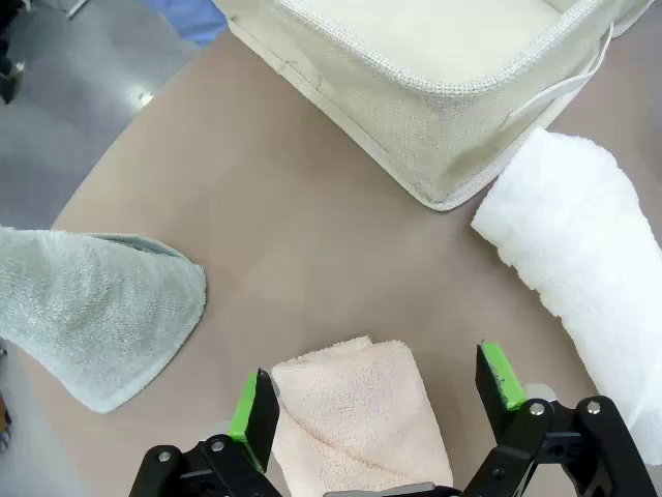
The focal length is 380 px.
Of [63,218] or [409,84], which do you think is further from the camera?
[63,218]

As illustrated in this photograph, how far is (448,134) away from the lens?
5.34 inches

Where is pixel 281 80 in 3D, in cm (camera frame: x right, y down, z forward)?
(-3.9, -14.1, 28.2)

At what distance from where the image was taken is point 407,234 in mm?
246

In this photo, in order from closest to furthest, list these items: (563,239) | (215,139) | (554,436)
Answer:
(554,436)
(563,239)
(215,139)

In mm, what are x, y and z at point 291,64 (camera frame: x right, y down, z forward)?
(-30, -146, 264)

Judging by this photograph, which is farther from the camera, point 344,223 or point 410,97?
point 344,223

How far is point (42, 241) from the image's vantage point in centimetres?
14.2

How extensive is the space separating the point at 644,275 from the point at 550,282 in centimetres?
5.4

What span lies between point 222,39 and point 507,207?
0.291 m

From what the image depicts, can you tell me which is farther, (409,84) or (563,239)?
(563,239)

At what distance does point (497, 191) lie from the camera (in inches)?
6.84

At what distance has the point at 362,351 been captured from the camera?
0.187m

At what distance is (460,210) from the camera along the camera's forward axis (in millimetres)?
238

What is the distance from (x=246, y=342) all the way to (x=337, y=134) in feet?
0.544

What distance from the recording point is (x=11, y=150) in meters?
1.763

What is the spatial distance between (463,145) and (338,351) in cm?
11.9

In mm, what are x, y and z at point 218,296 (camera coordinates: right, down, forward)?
(-84, 33, 274)

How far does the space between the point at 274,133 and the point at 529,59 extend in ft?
0.674

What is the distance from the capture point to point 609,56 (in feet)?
0.717

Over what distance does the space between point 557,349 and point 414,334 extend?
100 millimetres

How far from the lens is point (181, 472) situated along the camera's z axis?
0.268 ft

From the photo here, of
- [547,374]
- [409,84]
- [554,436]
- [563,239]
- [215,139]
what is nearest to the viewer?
[554,436]
